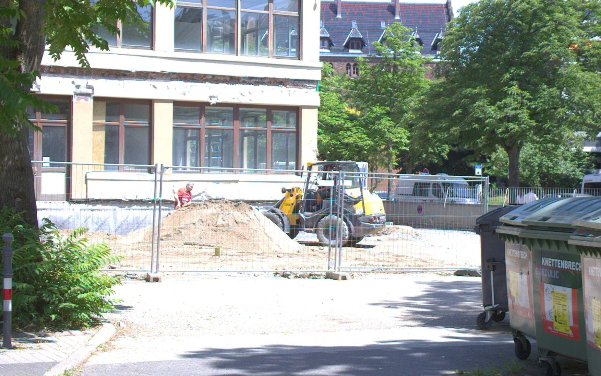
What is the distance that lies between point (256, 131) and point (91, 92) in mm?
10549

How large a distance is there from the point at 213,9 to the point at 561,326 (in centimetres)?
3410

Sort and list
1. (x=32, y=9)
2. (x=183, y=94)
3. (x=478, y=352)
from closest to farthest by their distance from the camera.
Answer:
(x=478, y=352) → (x=32, y=9) → (x=183, y=94)

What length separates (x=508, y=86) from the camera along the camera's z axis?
55.6 metres

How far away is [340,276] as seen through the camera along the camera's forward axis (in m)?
21.9

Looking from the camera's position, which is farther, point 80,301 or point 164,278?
point 164,278

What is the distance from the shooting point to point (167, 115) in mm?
40791

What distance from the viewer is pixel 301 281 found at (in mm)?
21153

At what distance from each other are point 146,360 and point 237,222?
20867 mm

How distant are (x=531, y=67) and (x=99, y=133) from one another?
21200 millimetres

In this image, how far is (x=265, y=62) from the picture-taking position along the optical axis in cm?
4247

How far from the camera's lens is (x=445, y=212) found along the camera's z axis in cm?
5235

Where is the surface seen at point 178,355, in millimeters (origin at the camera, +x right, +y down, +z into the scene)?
(-1142, 1555, 10979)

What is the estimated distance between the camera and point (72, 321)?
1189cm

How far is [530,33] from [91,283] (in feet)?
142

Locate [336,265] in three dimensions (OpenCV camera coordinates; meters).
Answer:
(0.79, 1.69, 25.72)

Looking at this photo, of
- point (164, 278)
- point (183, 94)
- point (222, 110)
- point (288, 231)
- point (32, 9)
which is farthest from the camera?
point (222, 110)

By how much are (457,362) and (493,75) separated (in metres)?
42.7

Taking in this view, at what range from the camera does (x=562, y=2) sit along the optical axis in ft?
170

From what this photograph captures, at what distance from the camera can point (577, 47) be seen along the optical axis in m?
51.9

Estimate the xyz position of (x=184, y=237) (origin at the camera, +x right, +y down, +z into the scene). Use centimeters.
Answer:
(-309, 133, 3137)

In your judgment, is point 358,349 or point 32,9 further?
point 32,9

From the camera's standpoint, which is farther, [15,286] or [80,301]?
[80,301]
